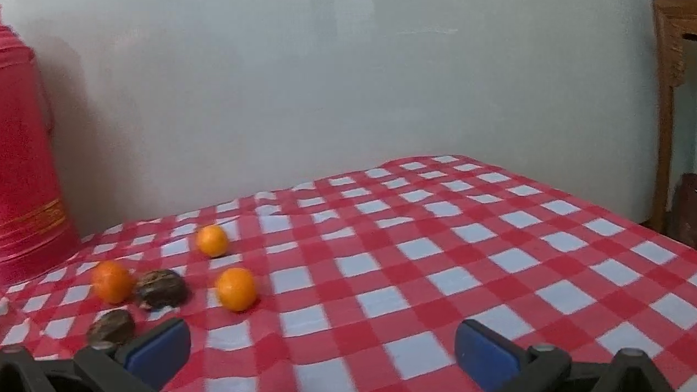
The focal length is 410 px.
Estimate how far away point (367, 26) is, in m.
0.55
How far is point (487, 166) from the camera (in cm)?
53.5
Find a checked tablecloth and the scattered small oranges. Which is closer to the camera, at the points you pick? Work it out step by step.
Checked tablecloth: pixel (445, 249), depth ≈ 33.5 cm
Scattered small oranges: pixel (236, 288), depth ≈ 28.6 cm
Depths: 28.6 < 33.5
Closer: scattered small oranges
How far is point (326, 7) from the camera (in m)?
0.53
